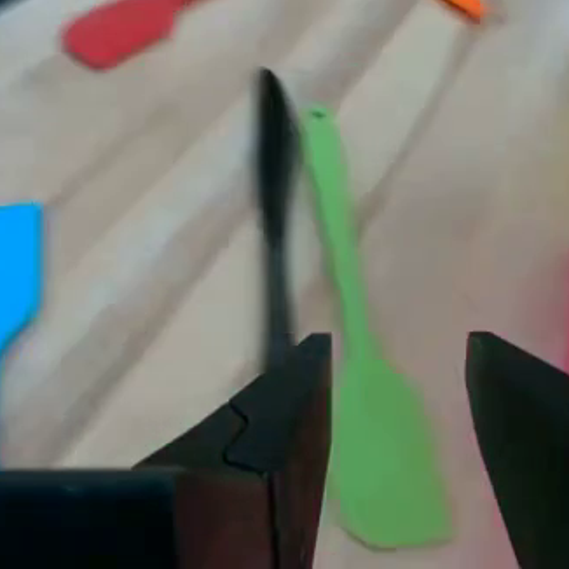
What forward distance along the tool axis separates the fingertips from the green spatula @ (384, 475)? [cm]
6.2 centimetres

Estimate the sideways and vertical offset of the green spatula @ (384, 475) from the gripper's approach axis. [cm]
right 0.4 centimetres, down 8.5 centimetres

